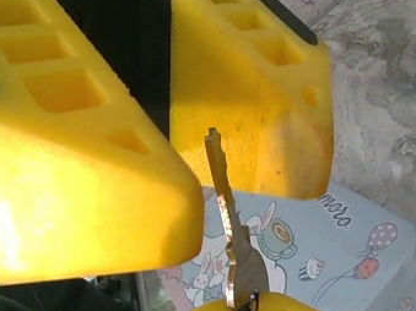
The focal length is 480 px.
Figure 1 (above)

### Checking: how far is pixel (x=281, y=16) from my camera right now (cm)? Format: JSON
{"result_cm": 11.6}

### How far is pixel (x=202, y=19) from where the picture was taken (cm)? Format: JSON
{"result_cm": 10.9}

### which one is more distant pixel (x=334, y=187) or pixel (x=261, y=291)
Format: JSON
{"result": "pixel (x=334, y=187)"}

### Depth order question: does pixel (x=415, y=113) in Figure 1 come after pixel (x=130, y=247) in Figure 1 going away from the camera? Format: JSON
{"result": true}

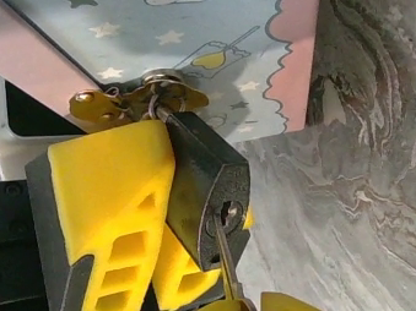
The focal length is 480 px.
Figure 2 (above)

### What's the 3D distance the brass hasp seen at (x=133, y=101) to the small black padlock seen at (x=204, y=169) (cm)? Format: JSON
{"result_cm": 3.2}

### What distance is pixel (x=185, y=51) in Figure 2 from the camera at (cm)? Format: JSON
{"result_cm": 11.8}

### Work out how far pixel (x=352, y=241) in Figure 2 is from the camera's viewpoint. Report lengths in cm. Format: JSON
{"result_cm": 17.6}

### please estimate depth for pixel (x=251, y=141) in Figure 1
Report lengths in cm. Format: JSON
{"result_cm": 10.4}

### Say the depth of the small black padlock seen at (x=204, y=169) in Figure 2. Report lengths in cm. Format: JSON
{"result_cm": 11.8}

